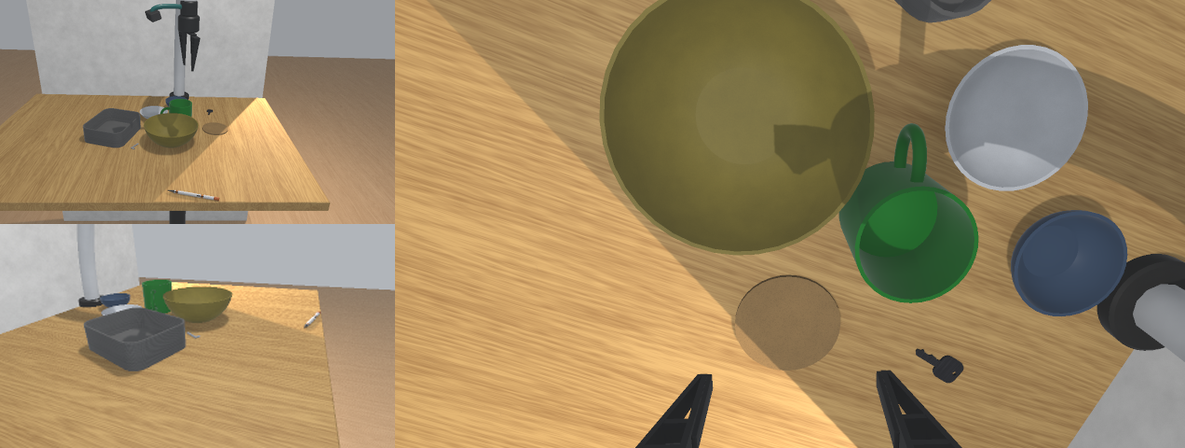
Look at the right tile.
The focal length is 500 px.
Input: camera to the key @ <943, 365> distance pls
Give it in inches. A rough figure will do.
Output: It's 19 in away.
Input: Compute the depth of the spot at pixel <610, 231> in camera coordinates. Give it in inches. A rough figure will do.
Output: 17 in, roughly.
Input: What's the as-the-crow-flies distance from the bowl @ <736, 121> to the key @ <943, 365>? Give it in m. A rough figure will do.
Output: Looks like 0.30 m.
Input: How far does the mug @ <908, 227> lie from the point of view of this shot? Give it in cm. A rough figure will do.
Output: Its depth is about 43 cm.
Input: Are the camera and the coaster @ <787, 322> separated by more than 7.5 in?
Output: yes
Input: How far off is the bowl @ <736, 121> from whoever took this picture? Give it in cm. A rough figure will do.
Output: Somewhere near 40 cm.
